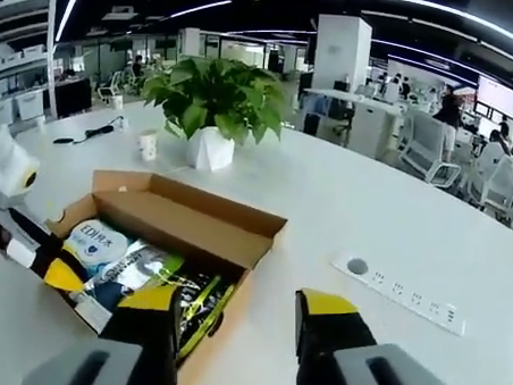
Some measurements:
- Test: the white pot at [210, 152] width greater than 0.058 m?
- yes
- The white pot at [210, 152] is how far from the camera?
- 0.612 m
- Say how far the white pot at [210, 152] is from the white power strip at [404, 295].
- 0.540 m
